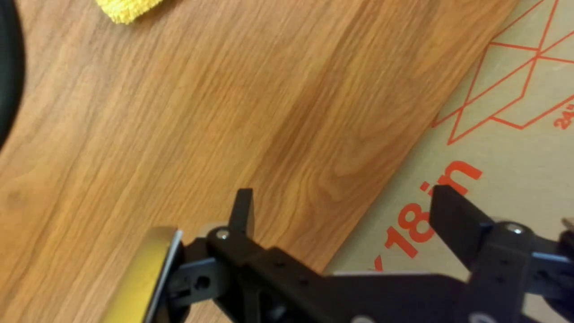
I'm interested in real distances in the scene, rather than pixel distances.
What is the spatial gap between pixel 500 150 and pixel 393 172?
0.072m

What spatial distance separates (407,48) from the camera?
0.741 ft

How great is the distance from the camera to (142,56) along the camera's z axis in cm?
20.2

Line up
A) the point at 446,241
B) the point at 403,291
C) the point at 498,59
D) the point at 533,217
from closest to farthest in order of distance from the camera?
the point at 403,291 → the point at 446,241 → the point at 533,217 → the point at 498,59

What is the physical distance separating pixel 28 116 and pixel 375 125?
0.228 m

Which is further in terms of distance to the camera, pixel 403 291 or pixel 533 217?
pixel 533 217

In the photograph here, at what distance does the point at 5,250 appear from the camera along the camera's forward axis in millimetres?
232

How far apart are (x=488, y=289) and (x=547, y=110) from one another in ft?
0.539

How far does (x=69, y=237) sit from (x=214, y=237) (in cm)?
18.3

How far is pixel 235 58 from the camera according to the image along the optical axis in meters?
0.211

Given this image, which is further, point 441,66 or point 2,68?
point 441,66

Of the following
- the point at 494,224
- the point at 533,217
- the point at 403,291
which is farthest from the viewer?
the point at 533,217

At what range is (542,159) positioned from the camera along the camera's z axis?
0.188 metres

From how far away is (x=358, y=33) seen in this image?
0.218 meters

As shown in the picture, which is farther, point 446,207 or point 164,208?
point 164,208

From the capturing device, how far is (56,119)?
0.679ft

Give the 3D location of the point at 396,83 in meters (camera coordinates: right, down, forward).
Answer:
(0.076, -0.056, 0.232)

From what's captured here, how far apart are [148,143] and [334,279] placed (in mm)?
179

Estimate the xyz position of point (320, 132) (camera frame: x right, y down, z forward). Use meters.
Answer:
(0.023, -0.022, 0.237)

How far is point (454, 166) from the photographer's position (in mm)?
229

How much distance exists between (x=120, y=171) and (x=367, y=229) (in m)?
0.191

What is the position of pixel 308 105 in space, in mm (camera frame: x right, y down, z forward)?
(13, -40, 229)

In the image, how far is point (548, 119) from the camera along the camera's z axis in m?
0.192
